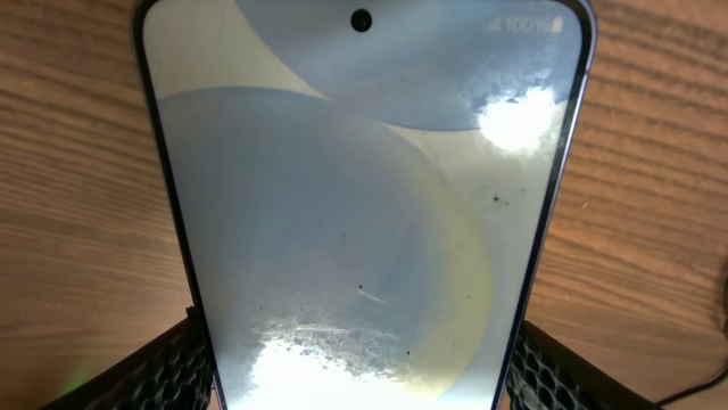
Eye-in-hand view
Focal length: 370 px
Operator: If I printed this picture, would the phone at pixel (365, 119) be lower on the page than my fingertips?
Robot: No.
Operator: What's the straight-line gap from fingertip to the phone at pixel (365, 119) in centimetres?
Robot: Roughly 5.8 centimeters.
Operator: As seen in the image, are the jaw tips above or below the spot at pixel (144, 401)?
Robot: Above.
